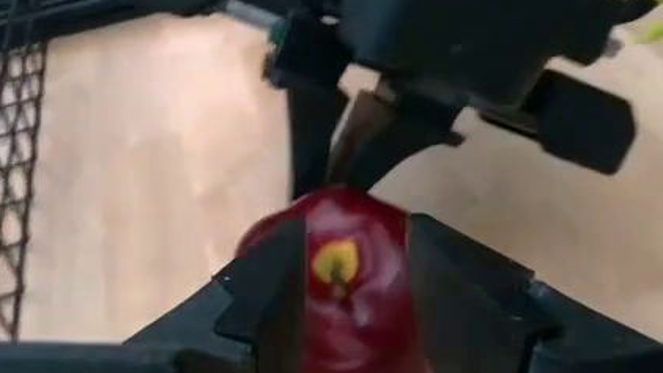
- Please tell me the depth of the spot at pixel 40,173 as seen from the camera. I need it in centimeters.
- Around 27.4 centimeters.
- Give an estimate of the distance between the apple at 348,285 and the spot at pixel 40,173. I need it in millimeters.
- I get 227 millimeters.
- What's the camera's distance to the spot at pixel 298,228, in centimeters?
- Estimated at 9.8 centimeters.
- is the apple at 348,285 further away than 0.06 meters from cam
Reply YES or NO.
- YES
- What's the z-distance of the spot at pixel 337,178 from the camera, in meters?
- 0.190 meters or so.
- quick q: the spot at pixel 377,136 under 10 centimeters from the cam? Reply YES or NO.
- NO
